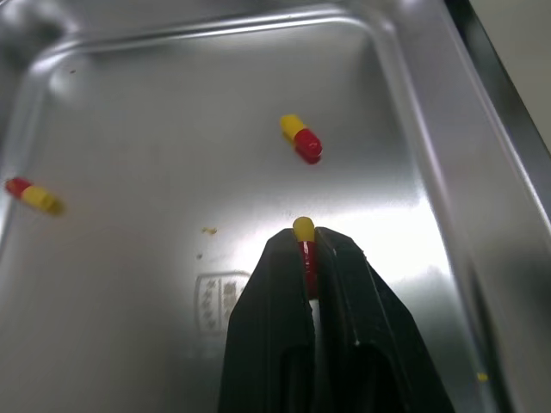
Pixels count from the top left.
From the camera's viewpoint, the closer of the red-yellow capsule at (304, 232) and the loose capsule at (300, 138) is the red-yellow capsule.
The picture puts the spot at pixel (456, 274) at a depth of 10 centimetres.
The range from the camera to the spot at pixel (177, 114) is 14 centimetres.
The distance from the camera to the spot at pixel (103, 186) is 13 centimetres.
The actual distance between the spot at pixel (103, 186) and the loose capsule at (300, 138) is close to 8 centimetres.
